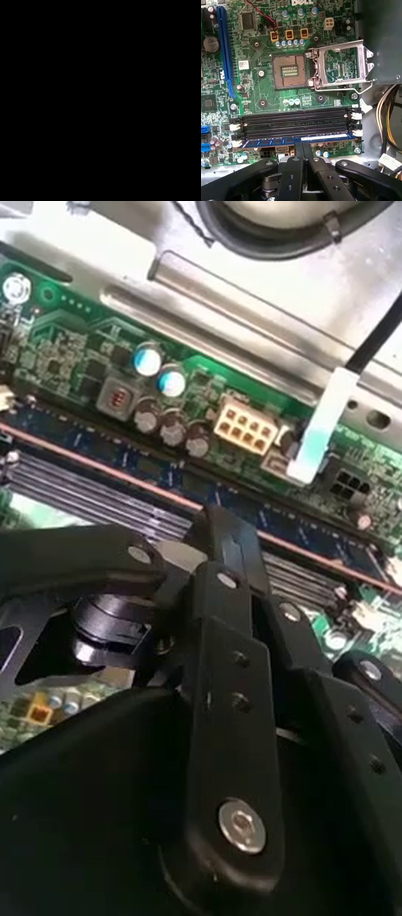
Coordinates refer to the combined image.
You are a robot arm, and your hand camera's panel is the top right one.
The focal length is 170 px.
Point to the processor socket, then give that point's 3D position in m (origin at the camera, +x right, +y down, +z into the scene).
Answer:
[288, 71], at (-0.017, -0.037, 0.208)

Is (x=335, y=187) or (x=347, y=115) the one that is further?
(x=347, y=115)

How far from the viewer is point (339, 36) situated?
8.20 inches

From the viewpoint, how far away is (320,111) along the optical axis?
8.29 inches

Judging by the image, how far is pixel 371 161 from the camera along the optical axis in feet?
0.748

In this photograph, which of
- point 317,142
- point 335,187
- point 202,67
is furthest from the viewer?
point 202,67

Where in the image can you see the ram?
(298, 139)

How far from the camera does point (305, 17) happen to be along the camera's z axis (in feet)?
0.671

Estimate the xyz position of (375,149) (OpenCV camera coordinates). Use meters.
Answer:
(0.102, 0.068, 0.234)

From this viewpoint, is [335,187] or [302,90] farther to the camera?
[302,90]

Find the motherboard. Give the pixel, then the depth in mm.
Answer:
[261,105], 211 mm

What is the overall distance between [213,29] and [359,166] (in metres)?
0.214

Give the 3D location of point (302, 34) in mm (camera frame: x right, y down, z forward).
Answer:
(2, -80, 200)

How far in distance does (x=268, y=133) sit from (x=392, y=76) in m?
0.150

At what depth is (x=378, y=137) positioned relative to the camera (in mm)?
233

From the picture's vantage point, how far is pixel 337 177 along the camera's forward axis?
0.092 meters

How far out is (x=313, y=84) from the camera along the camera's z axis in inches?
8.28

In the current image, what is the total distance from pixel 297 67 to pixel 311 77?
2.2 cm

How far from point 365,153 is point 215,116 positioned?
0.210 m

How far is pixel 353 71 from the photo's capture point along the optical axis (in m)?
0.212
